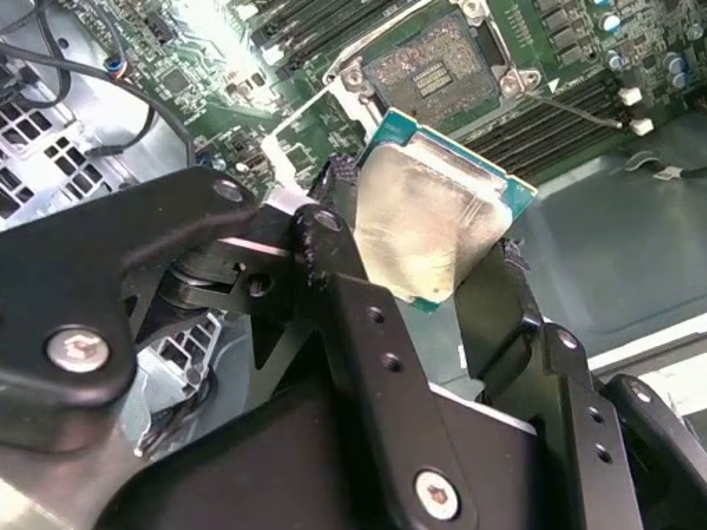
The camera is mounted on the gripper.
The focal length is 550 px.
Query: What's the camera's distance to the cpu located at 428,227? A rough figure will do.
Result: Maybe 15 cm.
Query: Find the distance between point 698,396 and the camera. A rough figure will do.
Result: 45 cm or so.
Query: How far into the scene is point 175,414, counting from the camera? A rough figure will do.
Result: That's 35 cm.
